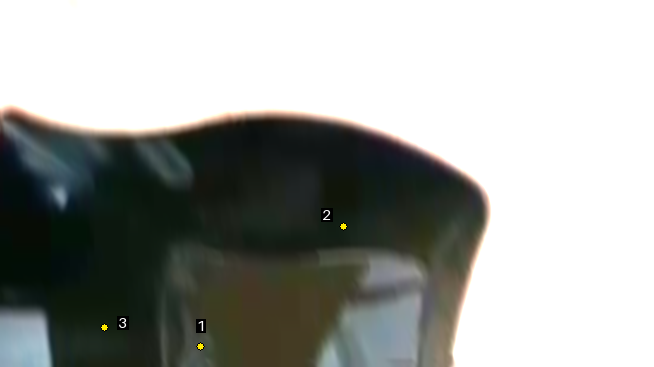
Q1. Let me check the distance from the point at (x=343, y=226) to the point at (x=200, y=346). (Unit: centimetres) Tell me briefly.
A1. From the point at (x=343, y=226) to the point at (x=200, y=346) it is 3.5 cm.

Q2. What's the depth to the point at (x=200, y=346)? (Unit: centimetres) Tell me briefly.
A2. In this image, the depth of the point at (x=200, y=346) is roughly 14.6 cm.

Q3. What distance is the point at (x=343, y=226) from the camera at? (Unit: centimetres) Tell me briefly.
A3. The point at (x=343, y=226) lies at roughly 14.7 cm from the camera.

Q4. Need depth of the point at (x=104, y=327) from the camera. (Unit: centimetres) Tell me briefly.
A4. Along the camera's viewing axis, the point at (x=104, y=327) is 15.2 cm out.

